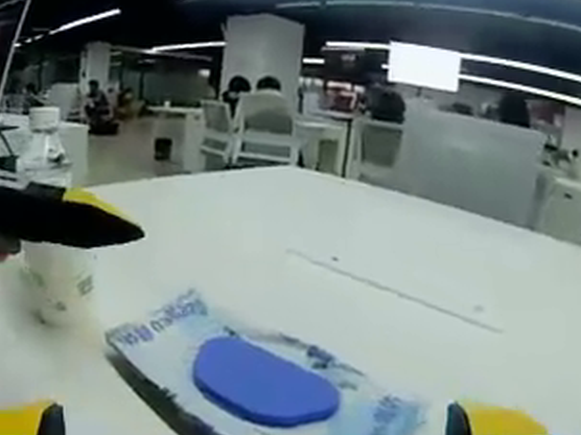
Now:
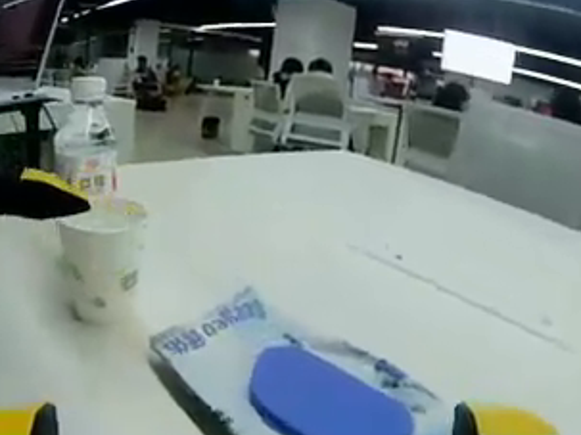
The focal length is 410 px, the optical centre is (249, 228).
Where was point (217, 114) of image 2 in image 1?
[169, 135]
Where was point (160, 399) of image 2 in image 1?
[115, 385]
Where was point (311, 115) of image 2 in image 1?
[261, 133]
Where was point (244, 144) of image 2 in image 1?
[196, 164]
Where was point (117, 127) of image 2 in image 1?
[72, 152]
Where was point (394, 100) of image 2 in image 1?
[342, 114]
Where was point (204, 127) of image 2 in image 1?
[156, 149]
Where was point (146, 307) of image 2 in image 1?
[101, 309]
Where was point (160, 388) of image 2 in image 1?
[115, 375]
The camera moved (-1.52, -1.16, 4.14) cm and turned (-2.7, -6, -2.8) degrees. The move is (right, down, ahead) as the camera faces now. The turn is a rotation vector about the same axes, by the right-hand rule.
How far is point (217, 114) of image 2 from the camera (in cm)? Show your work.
In image 1: (169, 135)
Lens distortion: small
With the camera's turn undone = (169, 135) rotated by (2.7, 6, 2.8) degrees = (217, 113)
Parallax in y = 113 - 114 = -1 px, too small to triangulate
Depth by eye: about 475.2 cm
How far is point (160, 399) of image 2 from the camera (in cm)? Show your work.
In image 1: (115, 385)
Lens distortion: too large to triangulate
Depth by eye: about 23.2 cm
